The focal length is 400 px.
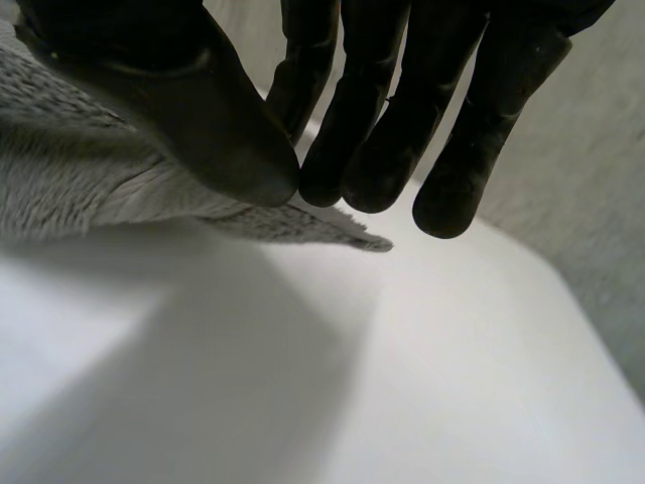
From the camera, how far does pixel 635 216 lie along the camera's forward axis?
0.568 metres

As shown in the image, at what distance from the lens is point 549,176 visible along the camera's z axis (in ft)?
1.894

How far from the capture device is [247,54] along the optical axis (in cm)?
61.8

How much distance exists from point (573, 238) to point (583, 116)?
181 millimetres

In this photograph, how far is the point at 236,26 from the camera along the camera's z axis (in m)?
0.606

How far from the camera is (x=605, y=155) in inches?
21.60

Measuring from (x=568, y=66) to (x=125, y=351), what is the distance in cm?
61.0

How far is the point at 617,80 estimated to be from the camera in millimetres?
513

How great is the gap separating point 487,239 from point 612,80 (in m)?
0.259

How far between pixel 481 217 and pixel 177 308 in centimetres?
54.3

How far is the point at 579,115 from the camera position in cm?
53.8

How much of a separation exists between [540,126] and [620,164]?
121 mm

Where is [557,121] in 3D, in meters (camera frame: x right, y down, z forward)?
(0.332, -0.163, 0.547)

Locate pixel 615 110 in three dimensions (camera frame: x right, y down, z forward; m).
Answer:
(0.396, -0.172, 0.526)

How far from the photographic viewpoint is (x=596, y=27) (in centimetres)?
49.8

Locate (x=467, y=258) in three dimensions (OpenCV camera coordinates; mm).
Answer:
(165, 22, 442)

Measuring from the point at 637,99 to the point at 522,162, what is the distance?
0.152 m

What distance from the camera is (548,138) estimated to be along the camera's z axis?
55.9cm
